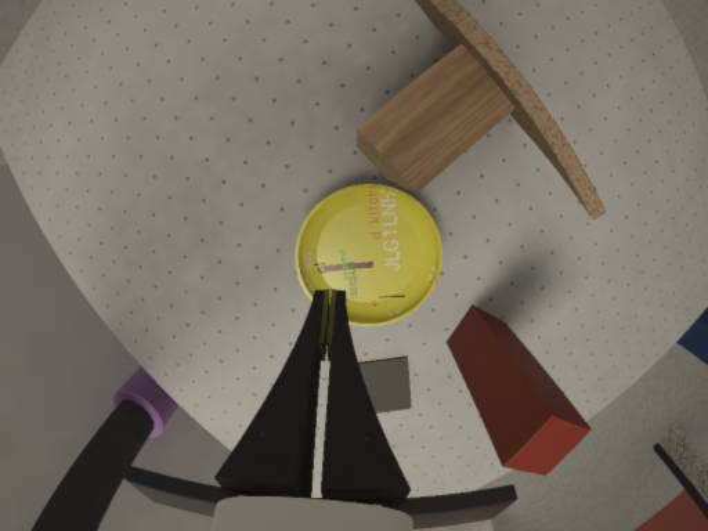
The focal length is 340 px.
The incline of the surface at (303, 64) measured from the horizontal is 0 deg.
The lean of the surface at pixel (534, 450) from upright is 90 deg.
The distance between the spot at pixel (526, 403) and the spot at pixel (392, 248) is 18.8 centimeters.
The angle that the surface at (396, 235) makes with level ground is 0 deg.
